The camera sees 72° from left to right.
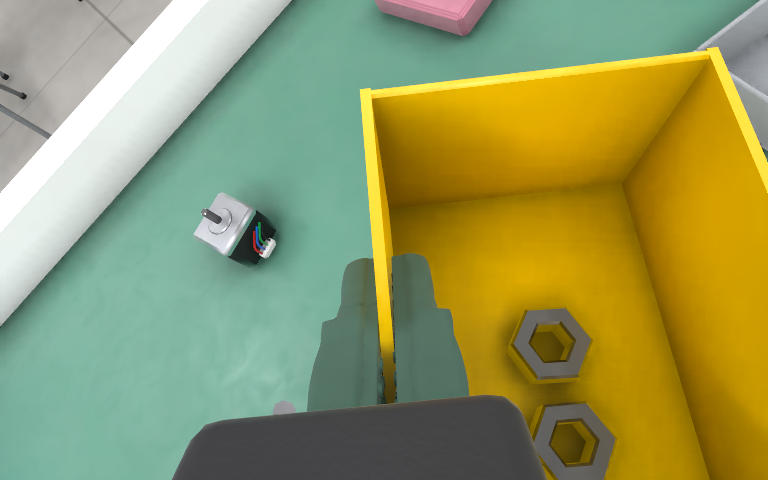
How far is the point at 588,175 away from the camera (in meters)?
0.202

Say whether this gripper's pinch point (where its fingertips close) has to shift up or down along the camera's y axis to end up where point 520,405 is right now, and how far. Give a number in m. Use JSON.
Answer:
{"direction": "down", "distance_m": 0.044}

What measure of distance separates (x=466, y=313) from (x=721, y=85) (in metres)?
0.106

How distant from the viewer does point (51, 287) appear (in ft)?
1.714

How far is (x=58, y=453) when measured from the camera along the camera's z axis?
0.437m

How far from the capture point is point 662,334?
0.186m

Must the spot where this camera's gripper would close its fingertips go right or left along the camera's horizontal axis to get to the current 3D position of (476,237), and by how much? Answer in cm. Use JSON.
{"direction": "right", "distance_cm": 3.5}

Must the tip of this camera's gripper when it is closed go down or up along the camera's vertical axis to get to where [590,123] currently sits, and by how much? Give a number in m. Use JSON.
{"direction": "up", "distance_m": 0.050}

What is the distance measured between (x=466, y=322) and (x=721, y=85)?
0.353ft

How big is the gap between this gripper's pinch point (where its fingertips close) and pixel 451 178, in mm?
50

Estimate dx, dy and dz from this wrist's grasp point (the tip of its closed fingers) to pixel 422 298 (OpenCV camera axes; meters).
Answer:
(0.009, 0.002, -0.033)

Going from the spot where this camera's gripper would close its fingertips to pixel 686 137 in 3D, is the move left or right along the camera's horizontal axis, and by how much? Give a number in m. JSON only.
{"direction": "right", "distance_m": 0.091}

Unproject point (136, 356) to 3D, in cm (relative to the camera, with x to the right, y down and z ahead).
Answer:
(-20.9, 9.8, 44.2)

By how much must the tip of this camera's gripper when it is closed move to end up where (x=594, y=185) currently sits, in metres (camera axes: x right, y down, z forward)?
(0.083, -0.035, 0.042)

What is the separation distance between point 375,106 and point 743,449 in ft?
0.469

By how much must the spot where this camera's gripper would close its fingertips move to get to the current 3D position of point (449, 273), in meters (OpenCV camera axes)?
(0.024, 0.000, 0.033)

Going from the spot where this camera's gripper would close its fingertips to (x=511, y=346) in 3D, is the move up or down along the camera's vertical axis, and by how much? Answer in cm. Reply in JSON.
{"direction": "down", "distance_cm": 2.3}

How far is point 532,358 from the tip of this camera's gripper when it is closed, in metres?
0.055

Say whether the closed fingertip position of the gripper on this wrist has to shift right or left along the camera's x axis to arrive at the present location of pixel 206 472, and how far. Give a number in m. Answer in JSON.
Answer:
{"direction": "left", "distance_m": 0.016}

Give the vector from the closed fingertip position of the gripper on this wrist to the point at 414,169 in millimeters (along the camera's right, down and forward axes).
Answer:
(9, -38, 18)
